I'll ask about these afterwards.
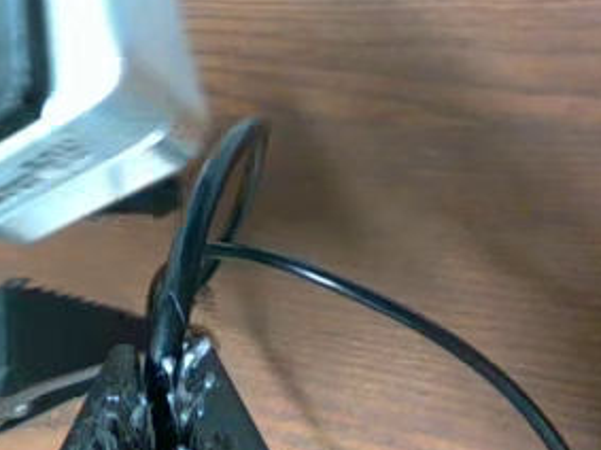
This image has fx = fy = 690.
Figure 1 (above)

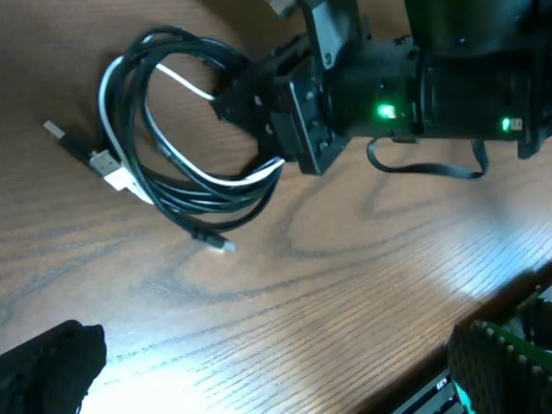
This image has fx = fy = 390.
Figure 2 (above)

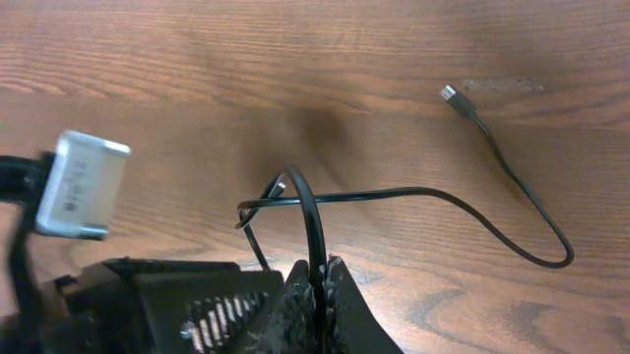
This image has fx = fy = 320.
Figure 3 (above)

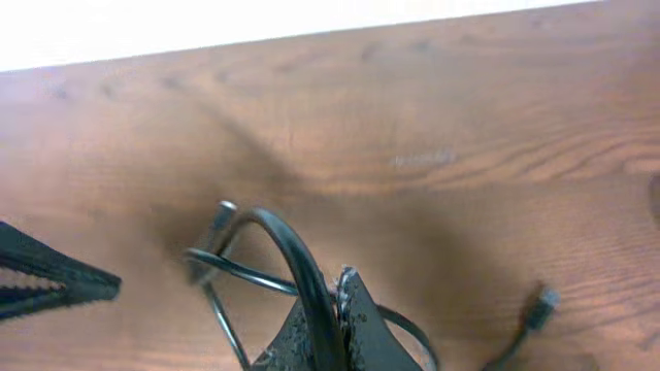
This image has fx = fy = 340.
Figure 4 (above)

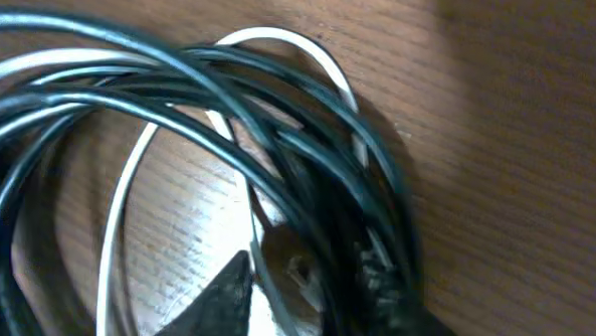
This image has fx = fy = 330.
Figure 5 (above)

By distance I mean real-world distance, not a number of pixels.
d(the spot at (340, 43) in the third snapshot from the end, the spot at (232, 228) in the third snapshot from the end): 0.26 m
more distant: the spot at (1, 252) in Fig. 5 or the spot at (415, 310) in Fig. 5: The spot at (1, 252) in Fig. 5
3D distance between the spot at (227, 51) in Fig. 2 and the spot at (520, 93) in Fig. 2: 0.21 m
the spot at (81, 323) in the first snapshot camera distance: 0.14 m
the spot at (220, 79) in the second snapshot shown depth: 0.31 m
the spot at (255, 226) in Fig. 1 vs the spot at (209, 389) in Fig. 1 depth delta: 0.28 m
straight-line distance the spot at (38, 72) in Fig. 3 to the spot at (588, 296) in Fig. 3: 0.76 m
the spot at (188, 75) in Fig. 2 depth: 0.30 m
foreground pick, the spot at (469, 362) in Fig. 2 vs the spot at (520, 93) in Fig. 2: The spot at (469, 362) in Fig. 2
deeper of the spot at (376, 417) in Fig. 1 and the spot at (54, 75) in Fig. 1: The spot at (376, 417) in Fig. 1
